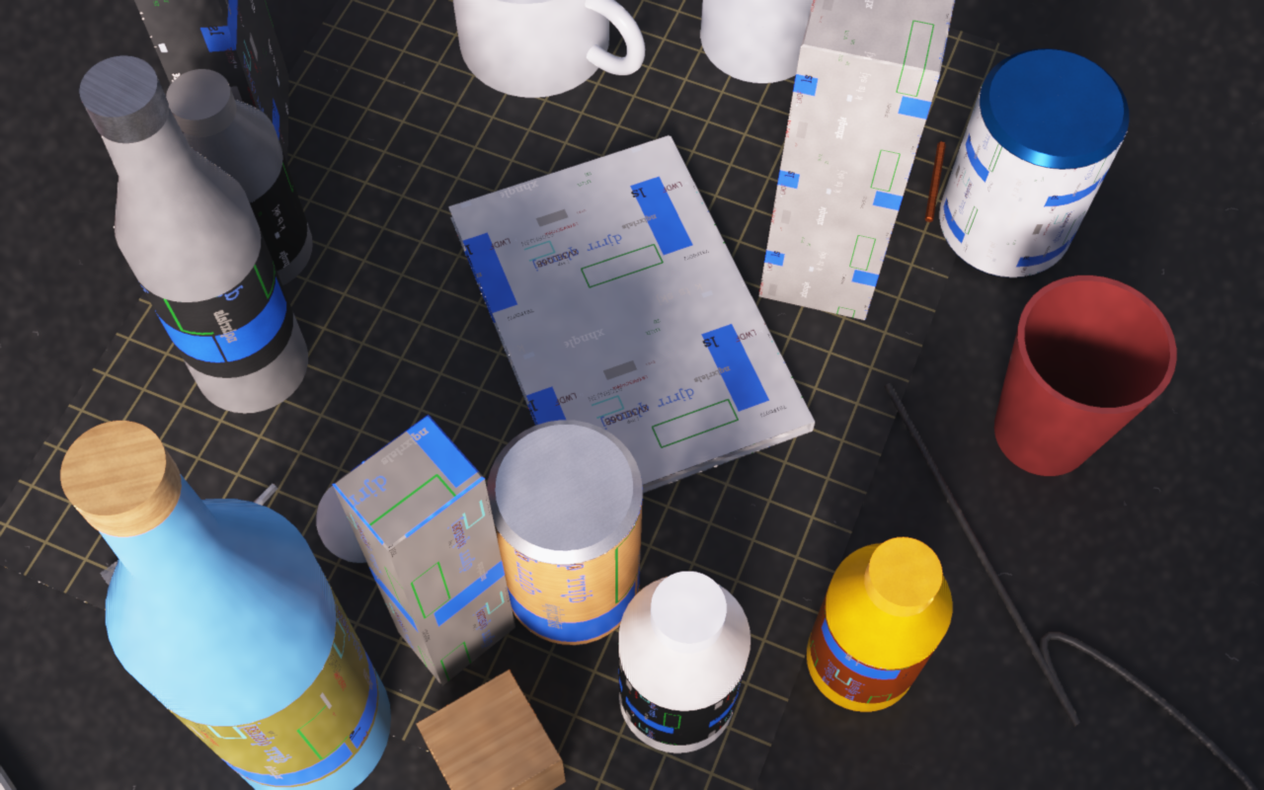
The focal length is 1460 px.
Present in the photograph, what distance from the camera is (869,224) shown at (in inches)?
28.04

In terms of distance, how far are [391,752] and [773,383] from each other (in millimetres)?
266

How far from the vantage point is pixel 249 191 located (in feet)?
2.36

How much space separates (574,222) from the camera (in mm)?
805

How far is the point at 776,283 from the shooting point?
0.78m

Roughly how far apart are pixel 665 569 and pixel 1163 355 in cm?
25.9

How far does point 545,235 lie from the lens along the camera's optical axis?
0.80 m

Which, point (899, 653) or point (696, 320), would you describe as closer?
point (899, 653)

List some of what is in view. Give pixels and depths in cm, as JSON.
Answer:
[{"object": "book", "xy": [631, 312], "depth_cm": 77.9}]

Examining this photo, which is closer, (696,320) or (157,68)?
(696,320)

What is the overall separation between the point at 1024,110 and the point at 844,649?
283 millimetres

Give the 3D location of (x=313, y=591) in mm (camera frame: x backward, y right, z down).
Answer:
(-523, -114, 70)

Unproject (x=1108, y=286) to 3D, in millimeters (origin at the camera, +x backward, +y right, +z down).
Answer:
(-695, 227, -51)

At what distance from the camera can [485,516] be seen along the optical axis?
0.58 meters

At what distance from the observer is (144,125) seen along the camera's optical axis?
0.57 m

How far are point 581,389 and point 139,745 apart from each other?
0.900 ft

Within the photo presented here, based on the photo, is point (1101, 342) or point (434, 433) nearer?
point (434, 433)

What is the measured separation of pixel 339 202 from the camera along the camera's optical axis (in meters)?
0.82
